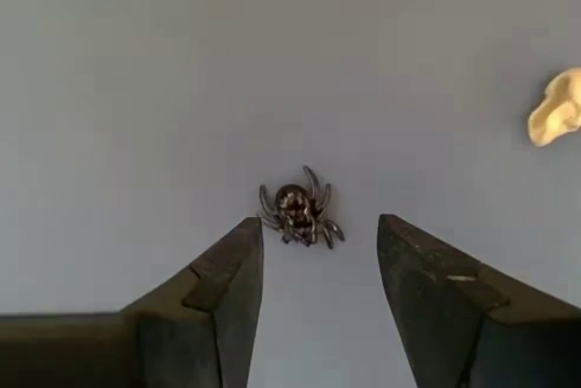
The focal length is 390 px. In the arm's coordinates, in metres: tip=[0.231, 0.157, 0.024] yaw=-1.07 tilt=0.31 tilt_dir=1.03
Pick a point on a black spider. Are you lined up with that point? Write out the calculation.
Black spider: at (299, 211)
Spot straight below the gripper: (323, 221)
Offset right in the picture: about -0.008 m
Offset up in the picture: about 0.003 m
Picture right, in the arm's axes = (cos(yaw), sin(yaw)) = (cos(-1.07), sin(-1.07)) = (0.480, -0.877)
Picture up, in the arm's axes = (-sin(yaw), cos(yaw)) = (0.877, 0.480)
Move = offset right * picture right + offset up * picture up = -0.008 * (0.480, -0.877) + 0.003 * (0.877, 0.480) = (-0.001, 0.008) m
New position = tip + move = (0.231, 0.157) + (-0.001, 0.008) = (0.230, 0.165) m
Distance to move = sqrt((-0.001)^2 + 0.008^2) = 0.008 m
Lined up (within 0.02 m)? 0.008 < 0.02, so yes
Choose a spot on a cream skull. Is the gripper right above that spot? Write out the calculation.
Cream skull: at (572, 106)
Spot straight below the gripper: (323, 221)
Offset right in the picture: about 0.073 m
Offset up in the picture: about 0.039 m
Picture right, in the arm's axes = (cos(yaw), sin(yaw)) = (cos(-1.07), sin(-1.07)) = (0.480, -0.877)
Picture up, in the arm's axes = (-sin(yaw), cos(yaw)) = (0.877, 0.480)
Move = offset right * picture right + offset up * picture up = 0.073 * (0.480, -0.877) + 0.039 * (0.877, 0.480) = (0.069, -0.045) m
New position = tip + move = (0.231, 0.157) + (0.069, -0.045) = (0.300, 0.112) m
Distance to move = sqrt(0.069^2 + (-0.045)^2) = 0.082 m
Lined up (within 0.02 m)? 0.082 >= 0.02, so no
